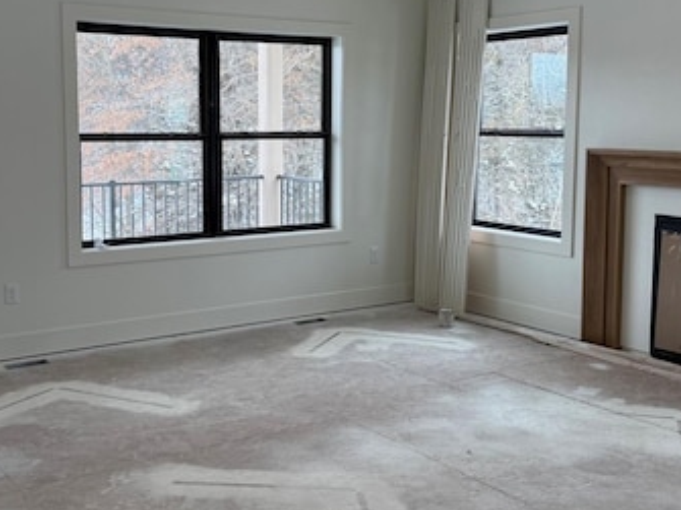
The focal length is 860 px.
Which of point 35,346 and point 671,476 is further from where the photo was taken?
point 35,346

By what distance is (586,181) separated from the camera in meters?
5.65

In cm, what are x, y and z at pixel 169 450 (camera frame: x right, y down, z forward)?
(-76, 86, 383)

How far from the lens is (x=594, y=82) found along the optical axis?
5.63 meters

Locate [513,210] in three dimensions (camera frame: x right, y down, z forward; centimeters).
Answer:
(125, -33, 638)

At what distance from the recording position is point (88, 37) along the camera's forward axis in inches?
209

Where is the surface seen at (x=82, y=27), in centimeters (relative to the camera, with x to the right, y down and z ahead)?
(-163, -143, 525)

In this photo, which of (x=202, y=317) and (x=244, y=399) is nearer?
(x=244, y=399)

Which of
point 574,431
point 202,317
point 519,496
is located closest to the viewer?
point 519,496

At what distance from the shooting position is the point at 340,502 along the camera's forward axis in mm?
3380

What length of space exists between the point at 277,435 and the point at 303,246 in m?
2.48

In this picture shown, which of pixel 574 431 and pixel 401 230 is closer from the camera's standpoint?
pixel 574 431

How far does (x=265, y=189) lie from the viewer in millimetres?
6263

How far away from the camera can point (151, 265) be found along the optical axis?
5.65 m

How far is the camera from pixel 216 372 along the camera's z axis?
5.00 meters

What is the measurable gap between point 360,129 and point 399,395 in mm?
2517

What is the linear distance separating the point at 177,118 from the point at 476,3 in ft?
7.64

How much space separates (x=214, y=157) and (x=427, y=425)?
8.53 ft

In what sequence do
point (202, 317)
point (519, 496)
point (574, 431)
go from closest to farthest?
point (519, 496), point (574, 431), point (202, 317)

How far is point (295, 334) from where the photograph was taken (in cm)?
593

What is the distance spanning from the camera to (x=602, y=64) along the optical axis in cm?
557

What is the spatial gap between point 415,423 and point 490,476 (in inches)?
25.4

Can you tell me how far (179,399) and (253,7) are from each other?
9.24 ft
